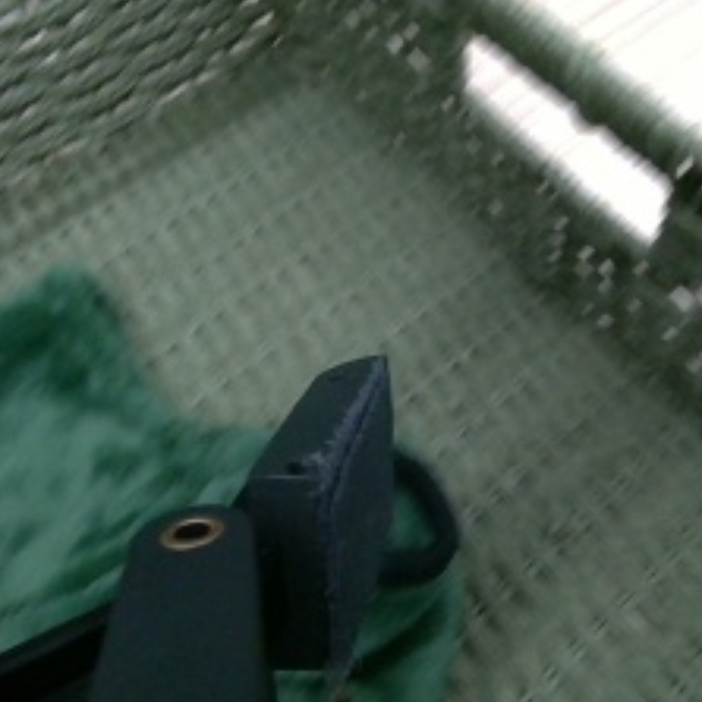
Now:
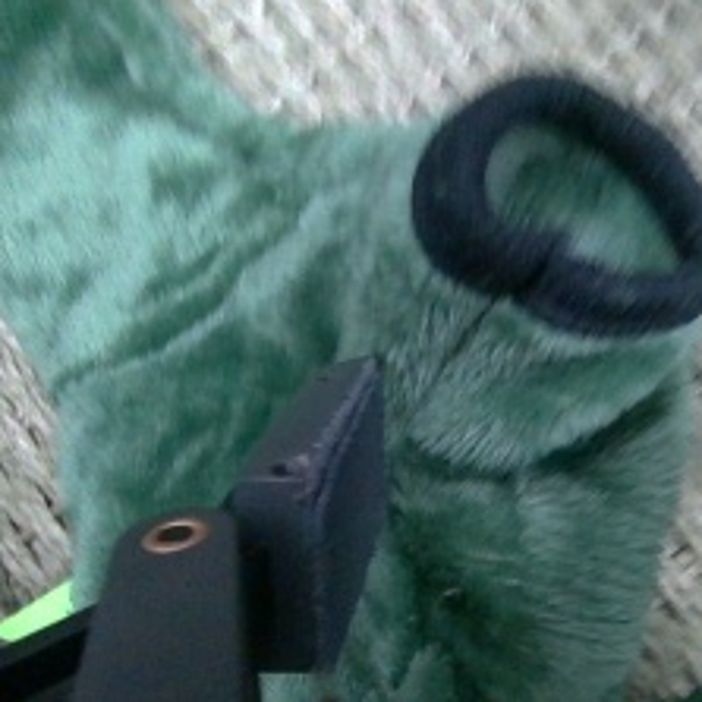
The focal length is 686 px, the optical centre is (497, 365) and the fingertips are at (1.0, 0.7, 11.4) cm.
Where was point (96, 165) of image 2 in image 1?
[52, 447]
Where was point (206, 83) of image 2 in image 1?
[145, 395]
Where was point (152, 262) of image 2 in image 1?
[85, 522]
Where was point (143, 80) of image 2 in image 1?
[98, 391]
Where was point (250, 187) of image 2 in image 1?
[167, 469]
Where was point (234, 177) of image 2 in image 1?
[156, 461]
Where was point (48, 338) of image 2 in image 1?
out of view
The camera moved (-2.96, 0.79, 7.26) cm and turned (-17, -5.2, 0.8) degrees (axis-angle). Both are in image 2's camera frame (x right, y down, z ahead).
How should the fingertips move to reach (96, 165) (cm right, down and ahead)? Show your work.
Match in image 1: (52, 447)
Lens distortion: small
Corrected for the turn = (52, 447) rotated by (17, 5.2, -0.8) degrees = (133, 248)
Disparity in y = 248 - 165 = 83 px
Pixels from centre = 248 - 365 = -117 px
Depth = (focal length * move down - pixels from centre * move ahead) / disparity = (686 * 0.79 - (-117) * 7.26) / 83 = (541.94 - (-849.42)) / 83 = 1391.36 / 83 = 16.8 cm
Right of the camera = (x - centre x) * depth / focal length = (96 - 497) * 16.8 / 686 = -9.8 cm
Down from the camera = (y - centre y) * depth / focal length = (165 - 365) * 16.8 / 686 = -4.9 cm
From the fingertips = (right, down, depth) - fingertips = (-9.8, -4.9, 16.8) - (1.0, 0.7, 11.4) = (-10.8, -5.6, 5.4) cm
Between the fingers? no
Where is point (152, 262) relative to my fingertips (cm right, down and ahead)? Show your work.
Match in image 1: (85, 522)
Lens distortion: small
Corrected for the turn = (85, 522) rotated by (17, 5.2, -0.8) degrees = (175, 318)
Disparity in y = 318 - 262 = 56 px
Pixels from centre = 318 - 365 = -47 px
Depth = (focal length * move down - pixels from centre * move ahead) / disparity = (686 * 0.79 - (-47) * 7.26) / 56 = (541.94 - (-341.22)) / 56 = 883.16 / 56 = 15.8 cm
Right of the camera = (x - centre x) * depth / focal length = (152 - 497) * 15.8 / 686 = -7.9 cm
Down from the camera = (y - centre y) * depth / focal length = (262 - 365) * 15.8 / 686 = -2.4 cm
From the fingertips = (right, down, depth) - fingertips = (-7.9, -2.4, 15.8) - (1.0, 0.7, 11.4) = (-8.9, -3.1, 4.4) cm
Between the fingers? no
